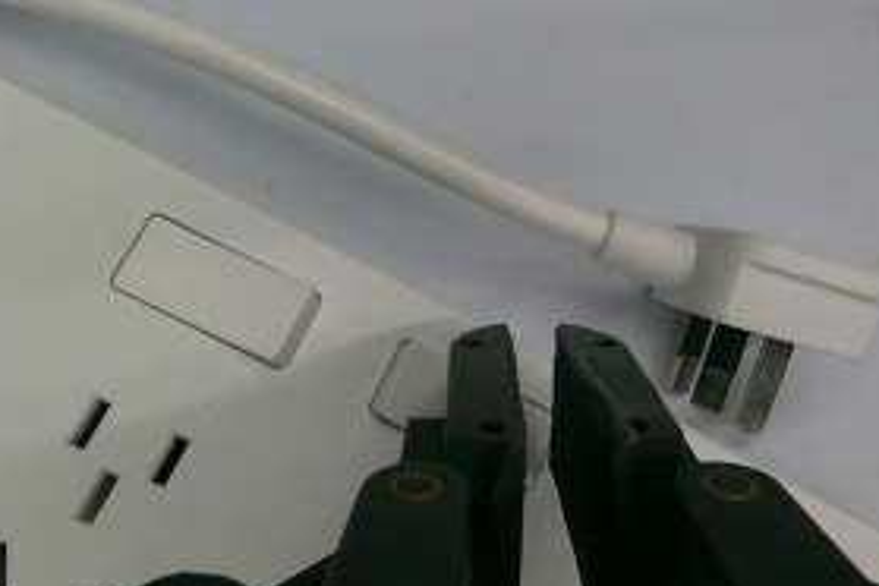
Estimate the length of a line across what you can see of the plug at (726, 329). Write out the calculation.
Actual size ~ 3.4 cm
Edges: (702, 407), (755, 236)
Apparent size = sqrt((755 - 702)**2 + (407 - 236)**2) = 179 px
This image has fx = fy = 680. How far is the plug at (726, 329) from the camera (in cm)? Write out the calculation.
Depth = focal length * actual size / apparent size = 680 * 3.4 / 179 = 12.9 cm
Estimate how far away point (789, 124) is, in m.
0.165
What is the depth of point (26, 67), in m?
0.128
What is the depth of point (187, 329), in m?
0.105
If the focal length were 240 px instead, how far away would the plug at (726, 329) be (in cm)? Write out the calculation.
Depth = focal length * actual size / apparent size = 240 * 3.4 / 179 = 4.6 cm
